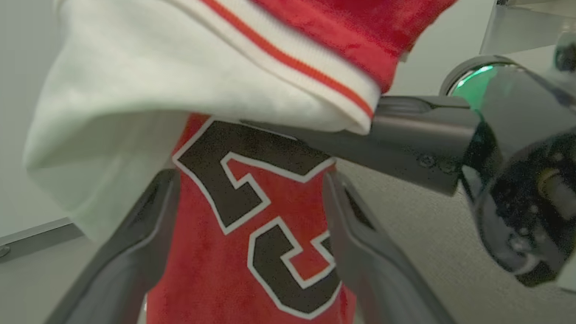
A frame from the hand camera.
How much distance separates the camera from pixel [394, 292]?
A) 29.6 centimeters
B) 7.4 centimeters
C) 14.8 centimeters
B
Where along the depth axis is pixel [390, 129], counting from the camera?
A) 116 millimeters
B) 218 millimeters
A
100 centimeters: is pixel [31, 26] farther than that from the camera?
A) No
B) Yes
A
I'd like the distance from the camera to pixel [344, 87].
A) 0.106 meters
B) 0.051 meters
A
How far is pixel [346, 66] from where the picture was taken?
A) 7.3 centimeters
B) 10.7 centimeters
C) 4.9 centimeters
B
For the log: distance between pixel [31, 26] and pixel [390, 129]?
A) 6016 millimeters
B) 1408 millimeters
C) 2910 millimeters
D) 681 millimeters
D
